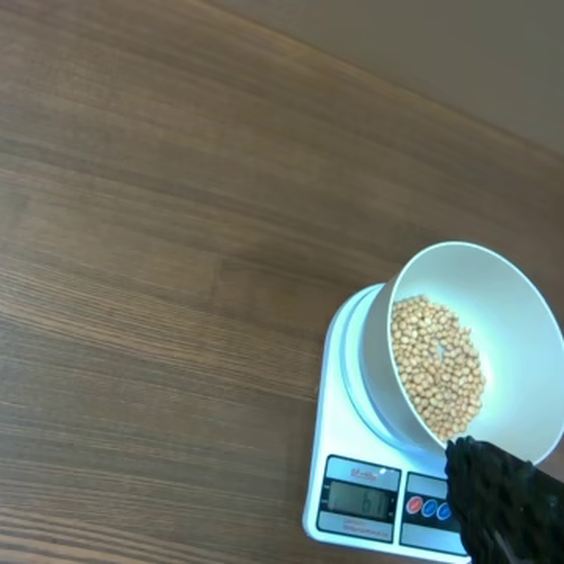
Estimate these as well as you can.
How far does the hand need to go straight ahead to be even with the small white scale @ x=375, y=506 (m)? 0.202 metres
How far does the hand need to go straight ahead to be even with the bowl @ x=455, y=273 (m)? 0.304 metres
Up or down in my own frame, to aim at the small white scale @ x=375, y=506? down
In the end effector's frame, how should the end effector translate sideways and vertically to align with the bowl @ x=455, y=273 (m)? 0.186 metres right; 0.102 metres down
